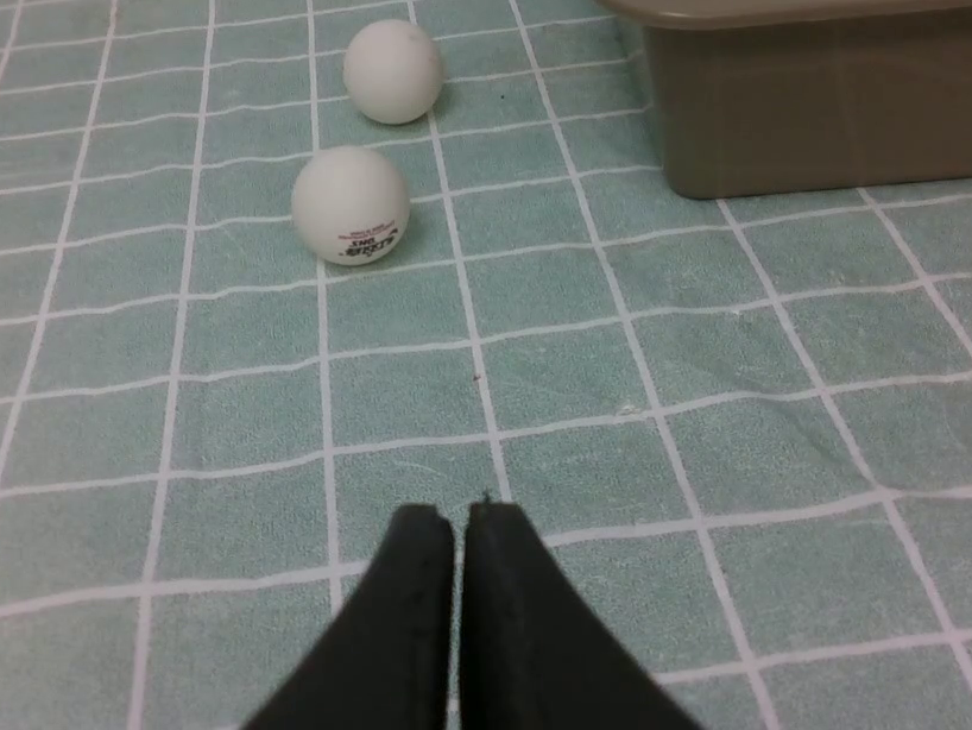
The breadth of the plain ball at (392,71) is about 38 mm.
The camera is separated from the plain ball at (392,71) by 410 mm.
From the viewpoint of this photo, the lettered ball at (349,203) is 345 mm away.
